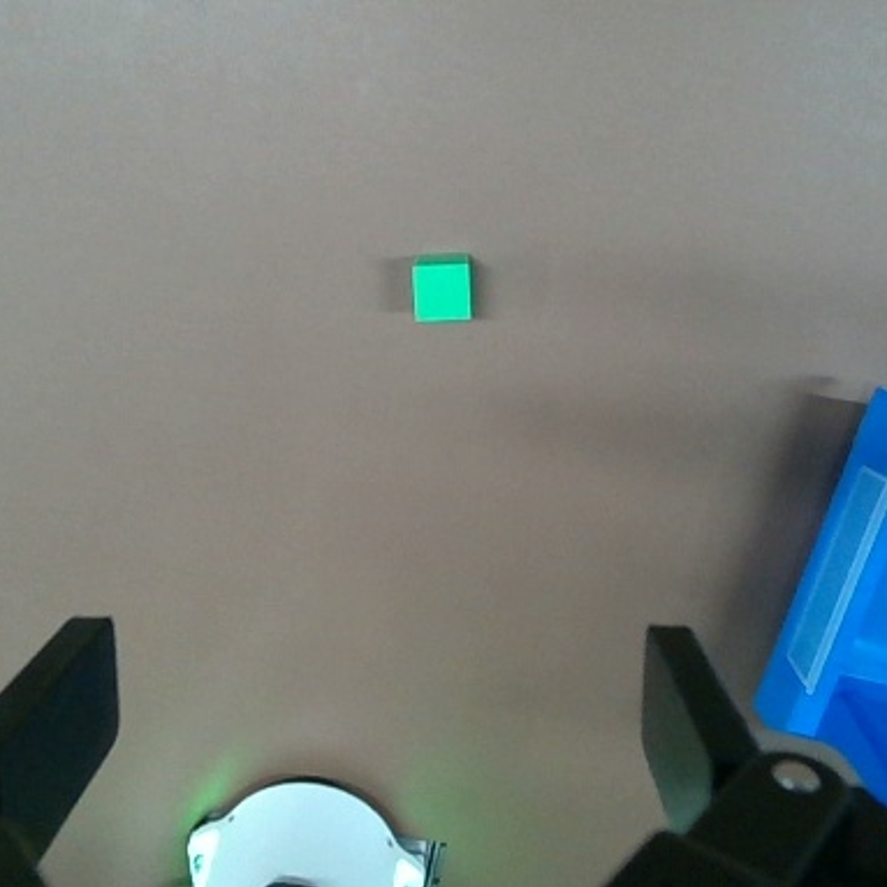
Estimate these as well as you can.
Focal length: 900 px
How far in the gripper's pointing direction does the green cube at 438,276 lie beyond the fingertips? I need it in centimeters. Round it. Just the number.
41

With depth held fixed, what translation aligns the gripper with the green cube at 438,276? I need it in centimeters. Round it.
right by 1 and up by 7

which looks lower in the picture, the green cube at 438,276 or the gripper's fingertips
the gripper's fingertips

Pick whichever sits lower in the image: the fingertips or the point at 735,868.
the point at 735,868

